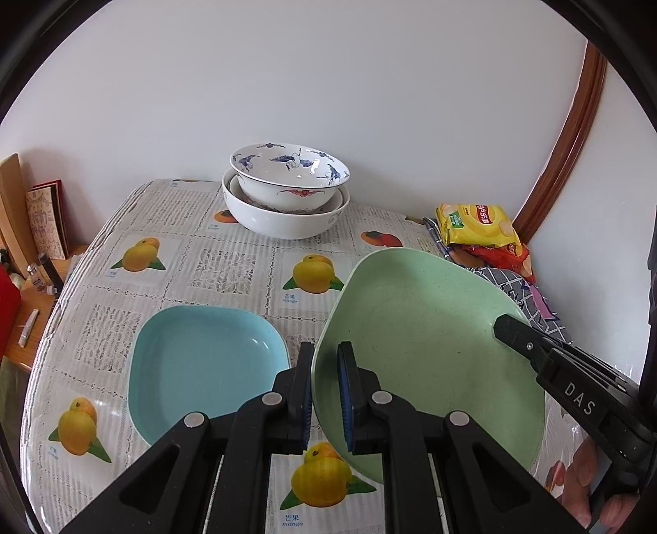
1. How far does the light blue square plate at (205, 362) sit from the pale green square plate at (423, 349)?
189 millimetres
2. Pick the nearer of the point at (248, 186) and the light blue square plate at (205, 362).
The light blue square plate at (205, 362)
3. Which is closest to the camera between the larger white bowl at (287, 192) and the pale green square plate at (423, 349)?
The pale green square plate
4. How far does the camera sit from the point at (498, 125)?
389 millimetres
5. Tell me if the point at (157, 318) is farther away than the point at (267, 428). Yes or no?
Yes
